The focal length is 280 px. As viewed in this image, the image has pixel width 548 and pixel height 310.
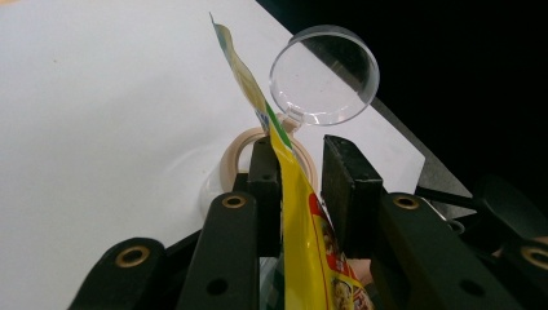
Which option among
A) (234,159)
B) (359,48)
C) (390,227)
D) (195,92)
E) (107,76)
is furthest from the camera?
(195,92)

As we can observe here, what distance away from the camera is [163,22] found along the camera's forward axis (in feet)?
1.160

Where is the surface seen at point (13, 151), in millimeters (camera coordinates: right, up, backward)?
(-215, 2, -230)

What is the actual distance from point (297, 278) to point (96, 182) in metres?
0.237

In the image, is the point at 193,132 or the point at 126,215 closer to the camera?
the point at 126,215

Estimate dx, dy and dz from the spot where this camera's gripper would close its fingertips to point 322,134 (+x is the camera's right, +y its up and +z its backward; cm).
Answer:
(5.8, 3.4, -27.5)

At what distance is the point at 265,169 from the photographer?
0.085m

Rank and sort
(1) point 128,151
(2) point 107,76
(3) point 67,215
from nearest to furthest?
(3) point 67,215 < (1) point 128,151 < (2) point 107,76

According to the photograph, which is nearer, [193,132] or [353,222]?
[353,222]

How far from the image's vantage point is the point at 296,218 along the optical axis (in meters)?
0.085

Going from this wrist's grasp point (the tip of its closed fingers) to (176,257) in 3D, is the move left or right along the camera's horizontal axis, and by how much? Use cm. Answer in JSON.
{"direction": "left", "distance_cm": 3.4}

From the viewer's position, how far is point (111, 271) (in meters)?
0.054

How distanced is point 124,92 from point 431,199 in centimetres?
145.2

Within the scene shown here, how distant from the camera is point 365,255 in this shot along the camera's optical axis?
0.083m

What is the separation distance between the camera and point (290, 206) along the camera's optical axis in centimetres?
8.7

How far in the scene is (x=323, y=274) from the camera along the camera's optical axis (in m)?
0.077

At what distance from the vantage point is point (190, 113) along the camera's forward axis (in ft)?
1.038

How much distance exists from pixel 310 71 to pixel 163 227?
0.188 metres

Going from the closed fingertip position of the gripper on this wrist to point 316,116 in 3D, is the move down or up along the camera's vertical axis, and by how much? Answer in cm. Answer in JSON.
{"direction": "up", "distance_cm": 3.8}

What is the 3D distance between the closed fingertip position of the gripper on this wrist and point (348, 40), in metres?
0.117

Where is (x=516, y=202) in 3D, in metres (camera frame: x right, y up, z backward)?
(0.353, -0.069, -0.402)

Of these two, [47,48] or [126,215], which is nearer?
[126,215]

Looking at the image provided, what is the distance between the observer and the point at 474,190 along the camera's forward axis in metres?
0.393

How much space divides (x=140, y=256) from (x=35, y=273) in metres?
0.217

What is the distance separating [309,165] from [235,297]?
0.198m

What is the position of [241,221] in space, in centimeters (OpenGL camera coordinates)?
(-0.7, -1.6, -6.5)

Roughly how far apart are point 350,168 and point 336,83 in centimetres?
14.8
